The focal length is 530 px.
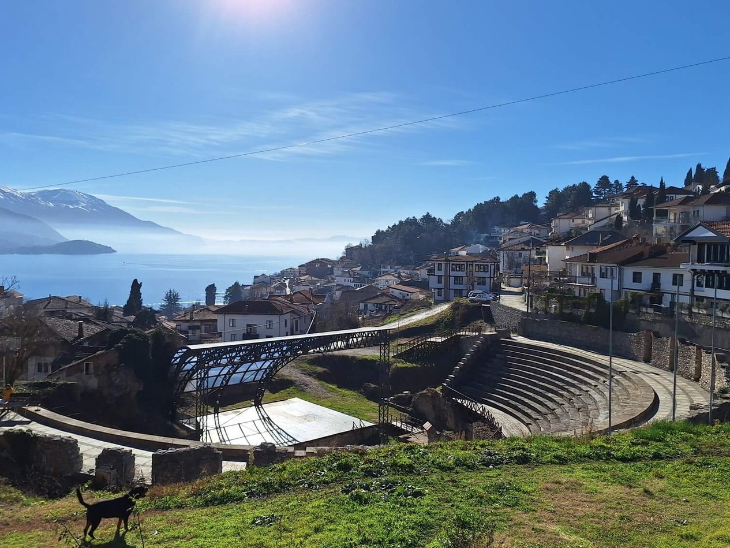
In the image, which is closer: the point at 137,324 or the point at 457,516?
the point at 457,516

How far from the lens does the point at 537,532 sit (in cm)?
905

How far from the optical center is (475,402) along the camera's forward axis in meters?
35.0

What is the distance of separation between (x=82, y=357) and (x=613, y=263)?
3920 cm

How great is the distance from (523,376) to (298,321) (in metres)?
31.0

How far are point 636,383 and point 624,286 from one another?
53.5 feet

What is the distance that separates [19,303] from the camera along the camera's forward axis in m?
53.1

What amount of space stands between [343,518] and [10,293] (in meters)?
46.2

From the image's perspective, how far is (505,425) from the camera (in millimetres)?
29539

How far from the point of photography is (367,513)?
10.0 m

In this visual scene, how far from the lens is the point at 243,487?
1265cm

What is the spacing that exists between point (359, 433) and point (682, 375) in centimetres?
1723

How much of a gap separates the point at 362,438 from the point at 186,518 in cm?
1877

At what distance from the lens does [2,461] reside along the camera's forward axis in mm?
17745

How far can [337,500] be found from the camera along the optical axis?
35.9 feet

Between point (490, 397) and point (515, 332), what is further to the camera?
point (515, 332)

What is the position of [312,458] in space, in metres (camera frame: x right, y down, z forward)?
(-1.49, 5.16, 15.06)

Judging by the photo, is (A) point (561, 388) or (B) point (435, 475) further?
(A) point (561, 388)

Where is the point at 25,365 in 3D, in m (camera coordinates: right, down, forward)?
(-22.88, 6.16, 34.92)

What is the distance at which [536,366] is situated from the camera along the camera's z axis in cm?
3502

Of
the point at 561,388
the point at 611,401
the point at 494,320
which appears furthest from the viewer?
the point at 494,320

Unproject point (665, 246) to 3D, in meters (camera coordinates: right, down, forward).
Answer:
(23.54, -2.16, 43.27)

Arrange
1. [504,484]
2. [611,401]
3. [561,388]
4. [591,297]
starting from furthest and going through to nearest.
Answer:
[591,297] > [561,388] > [611,401] > [504,484]
